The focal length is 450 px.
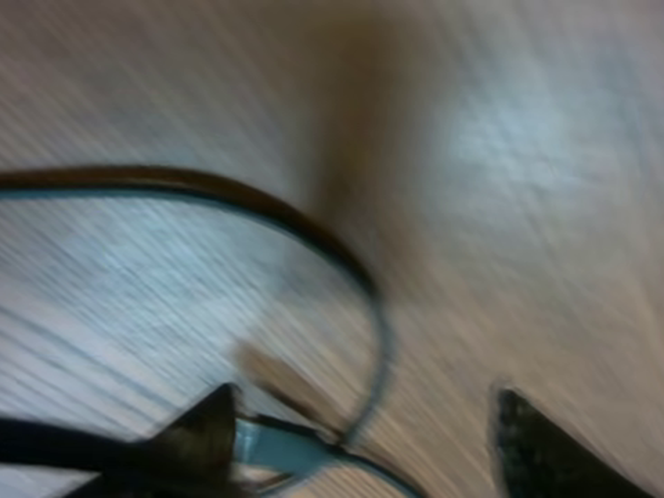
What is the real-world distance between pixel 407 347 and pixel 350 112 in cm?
7.5

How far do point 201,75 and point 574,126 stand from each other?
0.089 metres

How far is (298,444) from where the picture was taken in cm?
16.2

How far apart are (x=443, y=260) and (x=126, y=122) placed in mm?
87

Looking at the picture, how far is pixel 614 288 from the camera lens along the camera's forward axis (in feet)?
0.416

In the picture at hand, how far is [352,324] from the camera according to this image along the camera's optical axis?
137 millimetres

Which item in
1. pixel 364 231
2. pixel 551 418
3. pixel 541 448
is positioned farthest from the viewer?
pixel 551 418

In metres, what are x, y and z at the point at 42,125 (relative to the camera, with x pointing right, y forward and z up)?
(-0.068, 0.111, 0.029)

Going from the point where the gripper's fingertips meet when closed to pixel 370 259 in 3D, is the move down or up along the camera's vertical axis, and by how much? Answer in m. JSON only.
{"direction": "up", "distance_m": 0.031}

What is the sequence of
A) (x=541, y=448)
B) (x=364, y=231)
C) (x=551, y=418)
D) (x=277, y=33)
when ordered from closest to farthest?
(x=541, y=448), (x=277, y=33), (x=364, y=231), (x=551, y=418)

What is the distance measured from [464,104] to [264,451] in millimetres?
136

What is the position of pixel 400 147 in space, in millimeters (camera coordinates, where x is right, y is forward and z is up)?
(17, 109, 25)

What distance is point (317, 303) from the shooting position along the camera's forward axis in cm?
13.3

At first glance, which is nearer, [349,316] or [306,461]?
[349,316]

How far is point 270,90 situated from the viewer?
0.104m

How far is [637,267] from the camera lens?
12.3 cm

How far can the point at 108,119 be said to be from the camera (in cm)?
11.0

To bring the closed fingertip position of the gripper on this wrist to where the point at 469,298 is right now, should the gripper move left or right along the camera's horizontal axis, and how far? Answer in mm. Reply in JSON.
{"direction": "right", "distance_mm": 33}

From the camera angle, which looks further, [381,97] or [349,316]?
[349,316]

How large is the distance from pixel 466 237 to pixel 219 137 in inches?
2.71

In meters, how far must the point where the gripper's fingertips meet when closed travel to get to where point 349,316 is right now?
0.043

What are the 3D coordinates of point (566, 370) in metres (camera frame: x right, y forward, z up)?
(0.078, 0.143, -0.041)

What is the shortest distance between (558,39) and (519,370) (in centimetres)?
10.0

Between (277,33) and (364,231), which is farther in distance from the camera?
(364,231)

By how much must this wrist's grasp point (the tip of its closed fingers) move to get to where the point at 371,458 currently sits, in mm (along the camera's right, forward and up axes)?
(7, 72, -45)

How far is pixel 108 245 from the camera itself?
0.413ft

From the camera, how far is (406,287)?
0.129 meters
